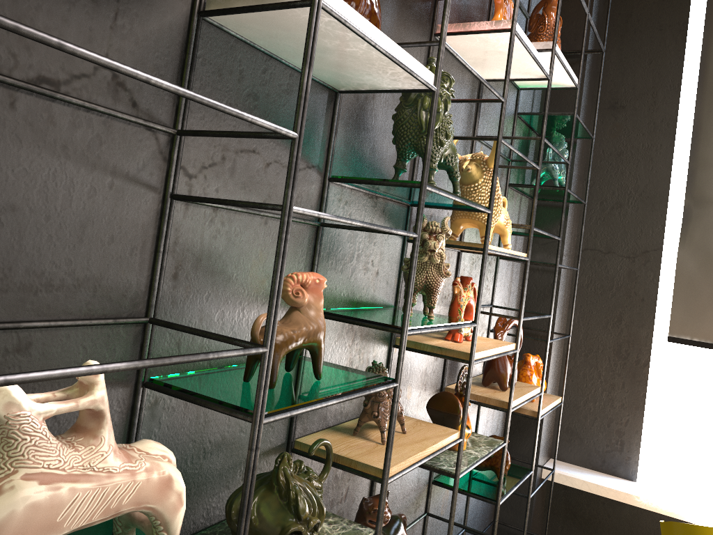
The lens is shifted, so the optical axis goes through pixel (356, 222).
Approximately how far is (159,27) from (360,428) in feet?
3.58

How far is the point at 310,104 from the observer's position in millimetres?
1454

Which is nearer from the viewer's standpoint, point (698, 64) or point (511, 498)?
point (511, 498)

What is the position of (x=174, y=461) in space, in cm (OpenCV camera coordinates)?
(-27, 36, 92)

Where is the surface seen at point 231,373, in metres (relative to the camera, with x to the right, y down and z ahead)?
(-0.25, 0.30, 1.22)

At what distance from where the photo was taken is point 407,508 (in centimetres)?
219

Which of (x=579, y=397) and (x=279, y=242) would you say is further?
(x=579, y=397)

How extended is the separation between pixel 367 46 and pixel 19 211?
2.19 feet

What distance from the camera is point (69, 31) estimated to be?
3.00ft

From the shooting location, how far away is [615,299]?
3317 millimetres

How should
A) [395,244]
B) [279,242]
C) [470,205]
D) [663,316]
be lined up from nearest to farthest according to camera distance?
1. [279,242]
2. [470,205]
3. [395,244]
4. [663,316]

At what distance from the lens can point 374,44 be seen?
3.77 feet

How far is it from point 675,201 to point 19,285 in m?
3.46

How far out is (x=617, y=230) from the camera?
3346 mm

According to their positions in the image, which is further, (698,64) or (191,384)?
(698,64)

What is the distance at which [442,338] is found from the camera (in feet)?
6.84

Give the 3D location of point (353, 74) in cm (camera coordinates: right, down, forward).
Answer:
(-1, -33, 138)

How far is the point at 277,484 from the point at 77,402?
451mm

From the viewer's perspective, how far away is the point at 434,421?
202cm

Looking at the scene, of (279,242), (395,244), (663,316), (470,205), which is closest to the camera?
(279,242)

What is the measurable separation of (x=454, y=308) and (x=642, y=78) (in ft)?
6.93

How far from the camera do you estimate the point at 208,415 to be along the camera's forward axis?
1252 millimetres

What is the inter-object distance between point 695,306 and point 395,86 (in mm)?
2471
